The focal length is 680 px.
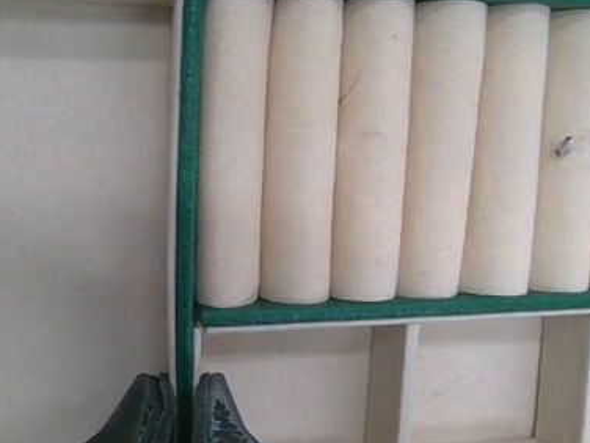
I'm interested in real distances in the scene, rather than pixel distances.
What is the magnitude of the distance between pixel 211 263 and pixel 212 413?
33mm

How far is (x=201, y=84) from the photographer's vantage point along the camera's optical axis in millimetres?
130

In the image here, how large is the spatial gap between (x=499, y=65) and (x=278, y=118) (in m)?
0.05

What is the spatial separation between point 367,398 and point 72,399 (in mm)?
69

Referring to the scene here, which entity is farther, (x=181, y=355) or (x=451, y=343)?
(x=451, y=343)

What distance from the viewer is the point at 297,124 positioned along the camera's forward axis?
13.5 centimetres

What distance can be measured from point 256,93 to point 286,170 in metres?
0.02

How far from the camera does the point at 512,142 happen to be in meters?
0.15

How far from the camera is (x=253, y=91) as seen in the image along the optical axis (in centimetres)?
13.2

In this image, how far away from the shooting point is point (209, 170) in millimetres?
131

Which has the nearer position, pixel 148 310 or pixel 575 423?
pixel 148 310

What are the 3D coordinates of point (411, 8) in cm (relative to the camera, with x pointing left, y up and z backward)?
(-2.3, 4.2, -14.1)

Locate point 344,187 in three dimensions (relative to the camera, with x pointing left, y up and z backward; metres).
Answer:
(-0.010, 0.007, -0.141)

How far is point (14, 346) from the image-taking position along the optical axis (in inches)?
5.40

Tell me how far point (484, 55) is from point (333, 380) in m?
0.08

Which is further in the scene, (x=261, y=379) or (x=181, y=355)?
(x=261, y=379)

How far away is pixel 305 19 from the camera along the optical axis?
13.3 cm

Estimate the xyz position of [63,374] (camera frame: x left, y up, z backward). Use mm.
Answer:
(51, -33, -141)

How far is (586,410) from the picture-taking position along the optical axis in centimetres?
16.7

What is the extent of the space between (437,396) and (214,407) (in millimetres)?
74

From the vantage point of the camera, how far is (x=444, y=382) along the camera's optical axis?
16.9cm
